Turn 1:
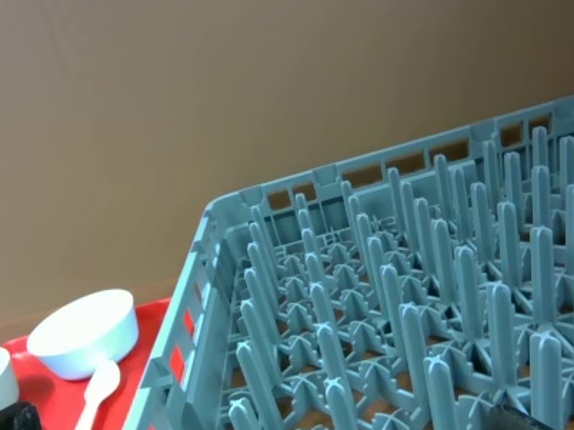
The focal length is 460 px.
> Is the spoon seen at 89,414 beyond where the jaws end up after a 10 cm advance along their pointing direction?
Yes
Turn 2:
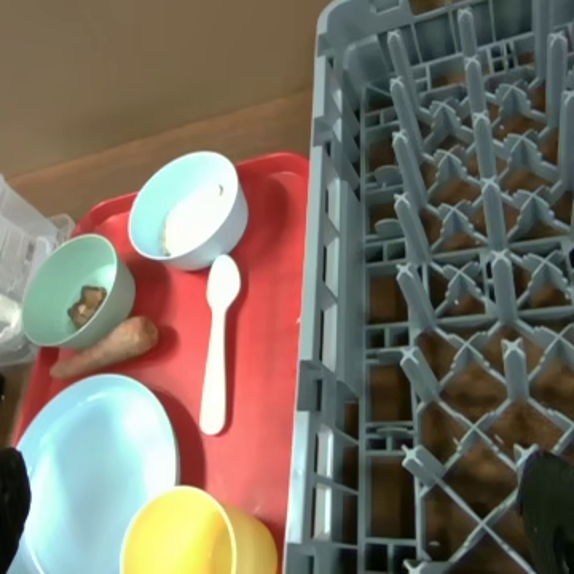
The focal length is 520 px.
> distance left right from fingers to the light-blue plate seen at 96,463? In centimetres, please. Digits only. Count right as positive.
-15.4
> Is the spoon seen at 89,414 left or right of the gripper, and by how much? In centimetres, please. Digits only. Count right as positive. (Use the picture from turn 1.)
-15.7
